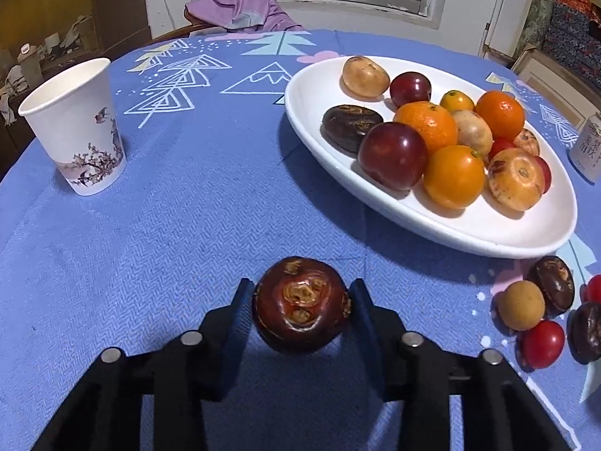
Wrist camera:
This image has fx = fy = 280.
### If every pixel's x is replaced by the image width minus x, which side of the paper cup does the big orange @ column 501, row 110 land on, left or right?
Left

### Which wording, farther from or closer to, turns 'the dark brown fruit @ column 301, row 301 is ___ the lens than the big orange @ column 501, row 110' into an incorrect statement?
Farther from

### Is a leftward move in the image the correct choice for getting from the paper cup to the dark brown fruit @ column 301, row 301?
No

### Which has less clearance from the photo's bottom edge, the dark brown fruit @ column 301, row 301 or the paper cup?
The dark brown fruit

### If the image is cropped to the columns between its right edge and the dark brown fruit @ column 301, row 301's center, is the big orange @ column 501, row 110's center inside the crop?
Yes

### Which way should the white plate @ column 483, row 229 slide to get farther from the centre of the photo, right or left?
Right

